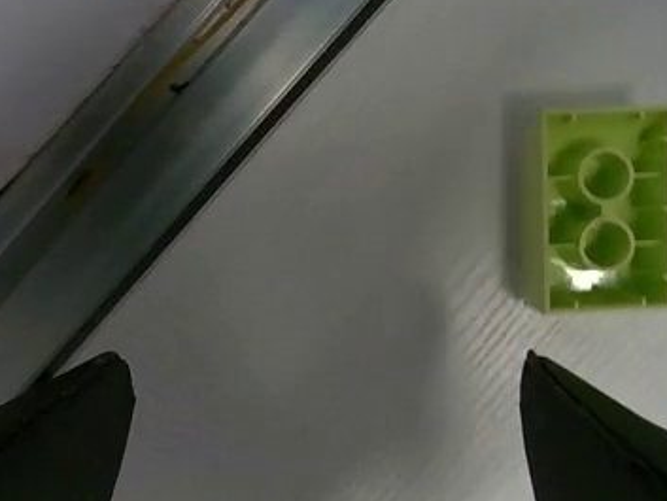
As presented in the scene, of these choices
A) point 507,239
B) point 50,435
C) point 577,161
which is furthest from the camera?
point 507,239

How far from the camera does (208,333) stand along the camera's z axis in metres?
0.196

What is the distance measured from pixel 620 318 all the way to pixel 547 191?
4.7 centimetres

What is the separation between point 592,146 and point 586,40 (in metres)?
0.035

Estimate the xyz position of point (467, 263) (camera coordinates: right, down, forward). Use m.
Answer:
(0.036, 0.004, 0.195)

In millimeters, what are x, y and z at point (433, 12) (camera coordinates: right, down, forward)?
(26, -61, 193)

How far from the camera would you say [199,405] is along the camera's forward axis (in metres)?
0.197

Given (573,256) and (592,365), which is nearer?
(573,256)

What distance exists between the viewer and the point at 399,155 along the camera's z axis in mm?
194

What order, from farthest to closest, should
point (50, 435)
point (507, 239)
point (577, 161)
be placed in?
point (507, 239)
point (577, 161)
point (50, 435)

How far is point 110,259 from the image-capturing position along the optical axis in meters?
0.200

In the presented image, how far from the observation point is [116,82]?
19.9cm

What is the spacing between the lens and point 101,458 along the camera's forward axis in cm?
13.2

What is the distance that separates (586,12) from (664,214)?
0.058 meters

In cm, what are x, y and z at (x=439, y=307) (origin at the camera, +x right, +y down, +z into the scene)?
(2.8, 1.5, 19.6)

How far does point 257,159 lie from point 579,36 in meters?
0.089

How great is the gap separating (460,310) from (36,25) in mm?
129

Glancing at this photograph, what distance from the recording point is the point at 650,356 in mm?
195

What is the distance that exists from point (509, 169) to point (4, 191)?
0.132 meters

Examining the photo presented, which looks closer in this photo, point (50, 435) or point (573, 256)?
point (50, 435)

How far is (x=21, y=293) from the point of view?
0.663 feet

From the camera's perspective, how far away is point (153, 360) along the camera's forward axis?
0.646ft

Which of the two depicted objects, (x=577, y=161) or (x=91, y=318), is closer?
(x=577, y=161)
